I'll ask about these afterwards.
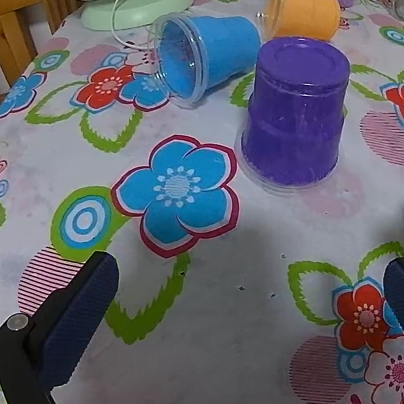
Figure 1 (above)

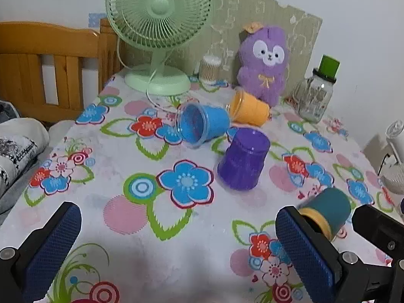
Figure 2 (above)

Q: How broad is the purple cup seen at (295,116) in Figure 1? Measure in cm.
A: 5.9
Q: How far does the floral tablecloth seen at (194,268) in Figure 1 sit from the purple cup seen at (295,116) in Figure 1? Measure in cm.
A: 10.2
